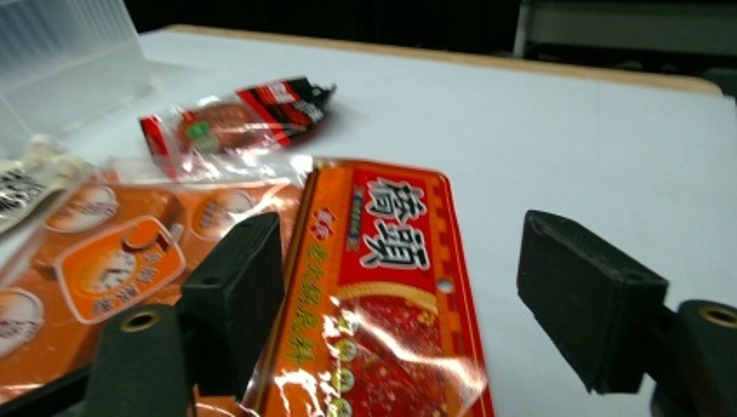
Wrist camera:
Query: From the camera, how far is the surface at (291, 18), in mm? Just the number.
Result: 1543
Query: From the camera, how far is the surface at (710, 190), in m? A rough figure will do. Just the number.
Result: 0.21
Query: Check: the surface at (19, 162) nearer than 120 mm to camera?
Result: No.
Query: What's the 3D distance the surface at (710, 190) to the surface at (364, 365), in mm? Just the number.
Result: 217
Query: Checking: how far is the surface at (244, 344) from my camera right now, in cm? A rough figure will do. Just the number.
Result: 7
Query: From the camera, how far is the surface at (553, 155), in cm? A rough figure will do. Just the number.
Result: 25
